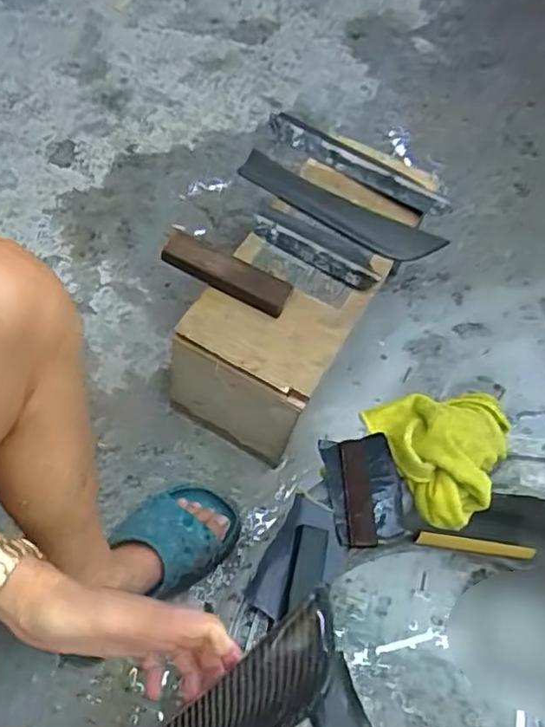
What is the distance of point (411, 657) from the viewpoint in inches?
28.17

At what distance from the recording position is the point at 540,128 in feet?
4.255

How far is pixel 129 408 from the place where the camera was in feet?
2.814

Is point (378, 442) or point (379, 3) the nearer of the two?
point (378, 442)

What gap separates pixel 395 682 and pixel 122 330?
609mm

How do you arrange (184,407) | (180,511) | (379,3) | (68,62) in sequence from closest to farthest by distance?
(180,511), (184,407), (68,62), (379,3)

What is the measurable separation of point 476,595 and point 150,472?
1.464 ft

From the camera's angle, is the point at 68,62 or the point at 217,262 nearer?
the point at 217,262

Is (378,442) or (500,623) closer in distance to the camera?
(378,442)

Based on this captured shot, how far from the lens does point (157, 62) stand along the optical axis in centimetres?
127.4

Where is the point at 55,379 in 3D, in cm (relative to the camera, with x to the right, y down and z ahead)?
(-15.9, 1.2, 43.6)

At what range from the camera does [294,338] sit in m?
0.734

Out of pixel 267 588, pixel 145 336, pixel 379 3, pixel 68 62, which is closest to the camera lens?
pixel 267 588

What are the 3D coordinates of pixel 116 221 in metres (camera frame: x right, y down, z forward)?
(-0.260, -0.233, 1.023)

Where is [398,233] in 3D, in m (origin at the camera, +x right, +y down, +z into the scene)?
(0.156, -0.161, 0.820)

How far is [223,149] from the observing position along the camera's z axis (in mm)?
1154

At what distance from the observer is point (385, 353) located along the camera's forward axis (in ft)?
3.157

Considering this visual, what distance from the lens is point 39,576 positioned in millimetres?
356

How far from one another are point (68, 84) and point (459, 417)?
1.013 meters

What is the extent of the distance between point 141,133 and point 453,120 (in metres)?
0.594

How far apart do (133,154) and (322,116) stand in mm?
375

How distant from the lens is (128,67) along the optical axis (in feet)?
4.149

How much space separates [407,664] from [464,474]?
29.9cm
